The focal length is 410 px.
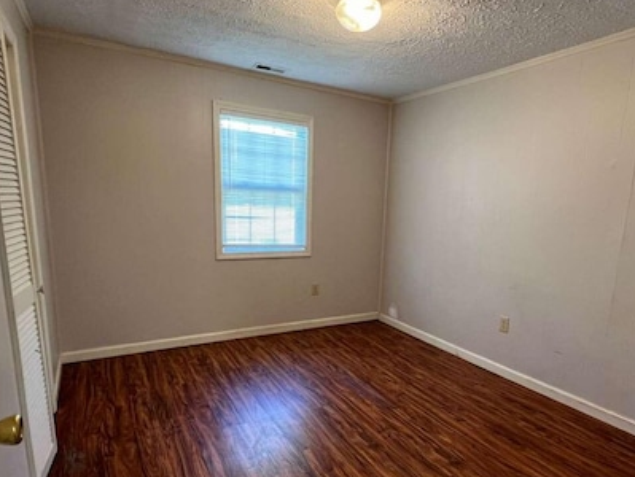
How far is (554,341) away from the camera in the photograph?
2703mm

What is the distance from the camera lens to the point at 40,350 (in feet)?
6.83

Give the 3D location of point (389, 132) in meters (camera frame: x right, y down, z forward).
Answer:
(0.79, -1.08, 4.43)

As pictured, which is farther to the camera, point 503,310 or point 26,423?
point 503,310

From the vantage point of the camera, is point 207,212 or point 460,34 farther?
point 207,212

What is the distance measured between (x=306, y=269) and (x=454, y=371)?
5.83 ft

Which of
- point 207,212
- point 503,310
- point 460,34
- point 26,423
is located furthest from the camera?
point 207,212

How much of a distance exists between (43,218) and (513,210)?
3384 mm

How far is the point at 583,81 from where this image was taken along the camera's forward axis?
2.63 meters

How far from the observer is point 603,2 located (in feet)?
6.89

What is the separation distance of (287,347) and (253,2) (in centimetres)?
262

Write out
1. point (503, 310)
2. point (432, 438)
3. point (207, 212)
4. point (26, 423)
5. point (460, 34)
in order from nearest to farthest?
1. point (26, 423)
2. point (432, 438)
3. point (460, 34)
4. point (503, 310)
5. point (207, 212)

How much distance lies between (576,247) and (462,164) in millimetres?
1243

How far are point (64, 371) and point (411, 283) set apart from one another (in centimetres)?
308

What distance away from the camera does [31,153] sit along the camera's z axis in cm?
265

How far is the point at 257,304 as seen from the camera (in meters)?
3.99

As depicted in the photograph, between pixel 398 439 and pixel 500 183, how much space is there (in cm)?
211

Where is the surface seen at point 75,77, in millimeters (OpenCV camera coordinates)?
(-1696, -1113, 3220)

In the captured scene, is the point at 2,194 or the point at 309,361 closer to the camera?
the point at 2,194

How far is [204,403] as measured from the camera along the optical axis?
2628 mm

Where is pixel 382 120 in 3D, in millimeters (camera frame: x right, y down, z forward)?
(714, -1204, 4396)

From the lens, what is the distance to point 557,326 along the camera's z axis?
2690 mm

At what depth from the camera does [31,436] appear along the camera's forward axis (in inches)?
66.6
